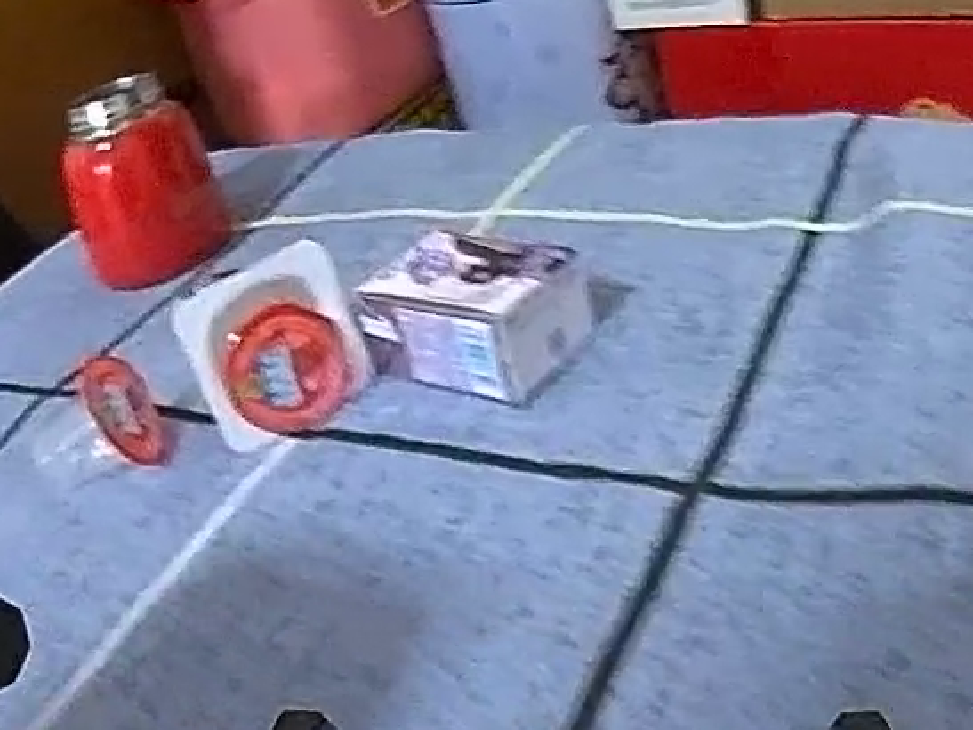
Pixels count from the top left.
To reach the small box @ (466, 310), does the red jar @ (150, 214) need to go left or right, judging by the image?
Right.
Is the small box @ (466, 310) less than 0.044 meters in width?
No.
